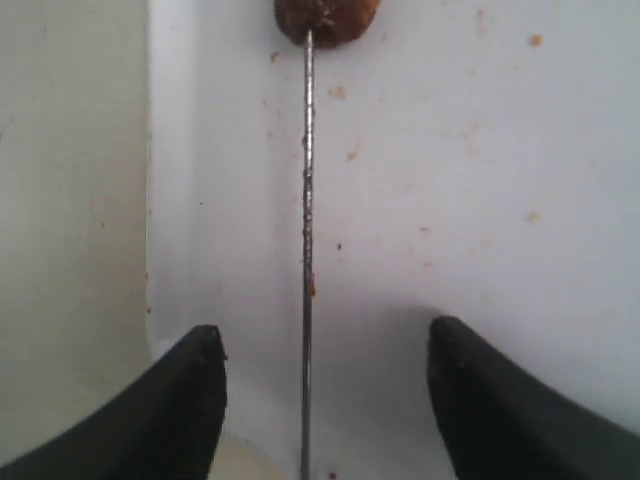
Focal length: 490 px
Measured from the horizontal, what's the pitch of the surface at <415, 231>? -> Around 1 degree.
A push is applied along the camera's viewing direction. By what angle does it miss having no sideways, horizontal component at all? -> Around 39 degrees.
